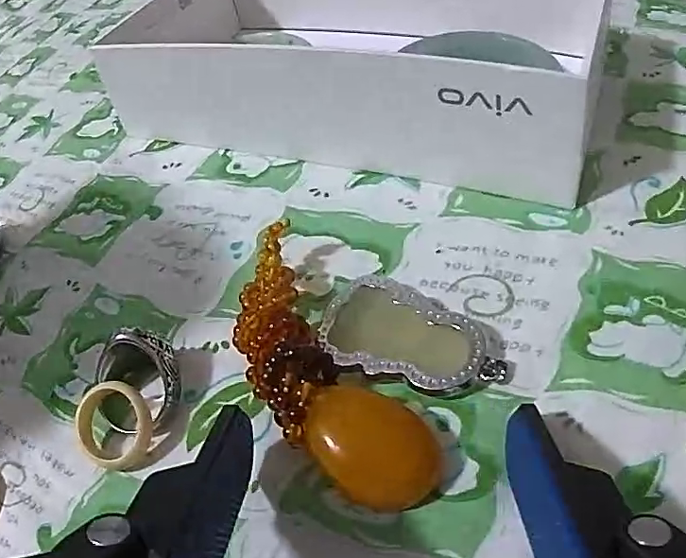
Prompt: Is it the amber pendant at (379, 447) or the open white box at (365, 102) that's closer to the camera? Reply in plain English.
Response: The amber pendant, by the look of it.

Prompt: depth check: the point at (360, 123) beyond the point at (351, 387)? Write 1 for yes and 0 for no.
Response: 1

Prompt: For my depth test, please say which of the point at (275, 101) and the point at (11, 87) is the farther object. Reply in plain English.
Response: The more distant is the point at (11, 87).

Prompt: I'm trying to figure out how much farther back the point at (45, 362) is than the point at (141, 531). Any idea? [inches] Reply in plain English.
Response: Just about 3.3 in.

